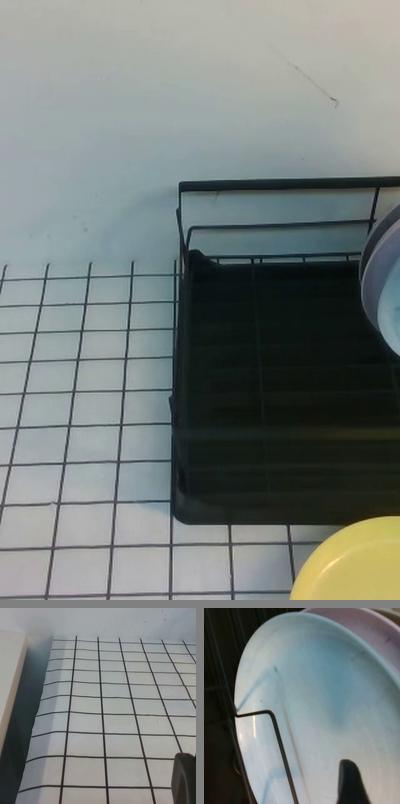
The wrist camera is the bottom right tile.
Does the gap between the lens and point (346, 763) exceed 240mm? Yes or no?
No
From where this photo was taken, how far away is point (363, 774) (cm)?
15.5cm
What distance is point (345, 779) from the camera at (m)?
0.094m
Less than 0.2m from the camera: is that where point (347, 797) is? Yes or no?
Yes
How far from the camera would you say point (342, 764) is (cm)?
10.8cm
